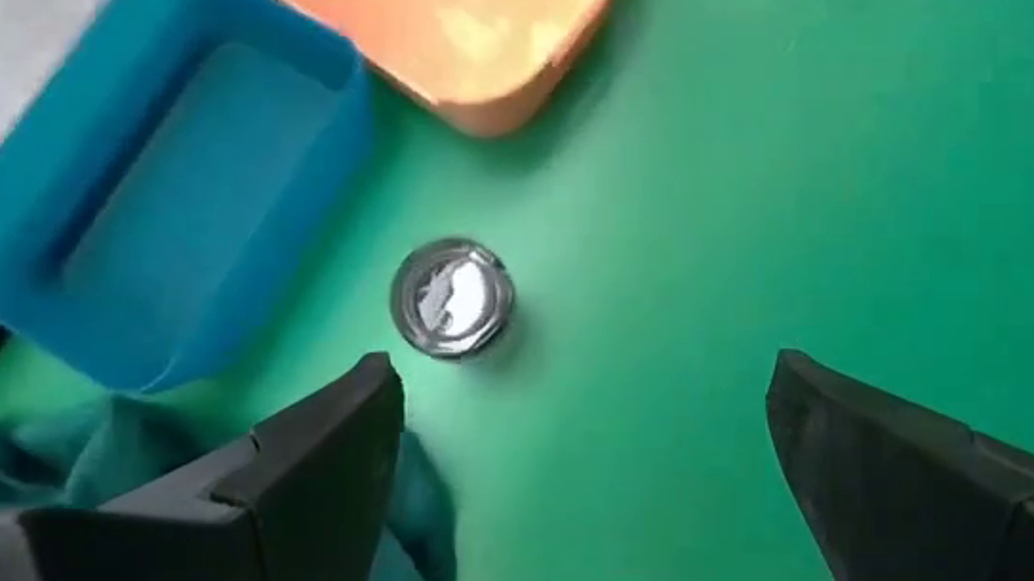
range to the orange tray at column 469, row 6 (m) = 0.35
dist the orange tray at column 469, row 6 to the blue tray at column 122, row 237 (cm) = 23
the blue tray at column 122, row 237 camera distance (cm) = 33
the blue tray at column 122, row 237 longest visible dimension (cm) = 19
